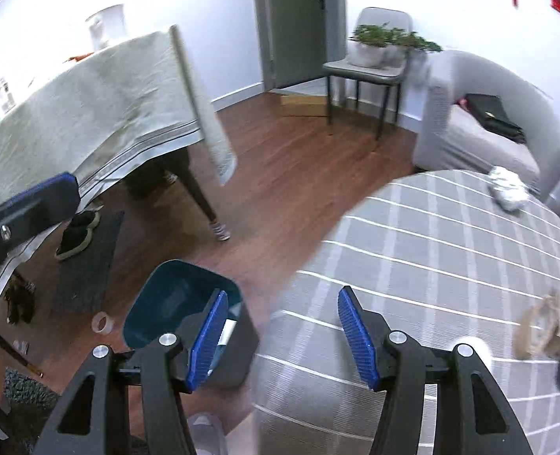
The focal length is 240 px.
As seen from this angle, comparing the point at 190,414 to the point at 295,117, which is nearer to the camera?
the point at 190,414

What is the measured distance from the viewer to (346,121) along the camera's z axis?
1495 millimetres

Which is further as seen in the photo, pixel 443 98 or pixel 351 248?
pixel 443 98

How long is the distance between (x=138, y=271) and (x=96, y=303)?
238 mm

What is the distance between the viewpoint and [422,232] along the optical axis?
0.616ft

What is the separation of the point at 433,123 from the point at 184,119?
2.906ft

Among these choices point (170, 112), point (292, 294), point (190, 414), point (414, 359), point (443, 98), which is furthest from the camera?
point (443, 98)

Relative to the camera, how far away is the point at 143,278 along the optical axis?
0.799m

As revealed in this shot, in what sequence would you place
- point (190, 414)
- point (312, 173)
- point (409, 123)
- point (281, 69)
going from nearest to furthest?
point (190, 414), point (312, 173), point (409, 123), point (281, 69)

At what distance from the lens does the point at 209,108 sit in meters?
0.495

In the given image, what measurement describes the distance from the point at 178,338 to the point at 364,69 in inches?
53.63

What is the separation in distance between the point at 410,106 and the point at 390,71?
412 millimetres

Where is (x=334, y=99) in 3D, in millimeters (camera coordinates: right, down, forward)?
(427, -1010, 1679)

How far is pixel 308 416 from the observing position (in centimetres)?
10.7

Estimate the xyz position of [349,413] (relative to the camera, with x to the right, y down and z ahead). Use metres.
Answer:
(0.040, 0.107, 0.105)

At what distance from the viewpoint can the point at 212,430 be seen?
0.434 m

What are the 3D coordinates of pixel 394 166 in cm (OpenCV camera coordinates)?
(58.7, -31.8, 112.3)

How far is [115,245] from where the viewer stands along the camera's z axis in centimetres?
92.1

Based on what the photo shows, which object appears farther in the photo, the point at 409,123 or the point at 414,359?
the point at 409,123

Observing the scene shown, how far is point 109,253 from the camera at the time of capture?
35.01 inches

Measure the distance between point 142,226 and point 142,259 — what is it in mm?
201

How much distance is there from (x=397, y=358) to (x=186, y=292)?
1.909ft

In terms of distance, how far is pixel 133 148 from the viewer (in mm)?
440
